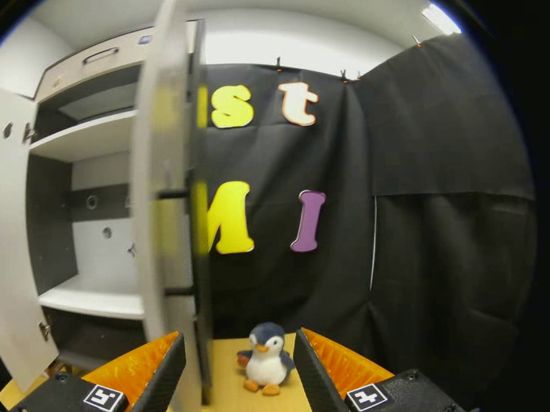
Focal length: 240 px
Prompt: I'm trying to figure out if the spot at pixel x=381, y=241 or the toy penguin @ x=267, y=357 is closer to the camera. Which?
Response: the toy penguin @ x=267, y=357

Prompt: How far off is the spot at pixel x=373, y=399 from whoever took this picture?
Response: 5.3 cm

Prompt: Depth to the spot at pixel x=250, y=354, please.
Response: 53.9 cm

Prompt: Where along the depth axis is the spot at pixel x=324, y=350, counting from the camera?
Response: 10.8 cm

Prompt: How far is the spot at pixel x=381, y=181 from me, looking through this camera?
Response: 102.8 cm

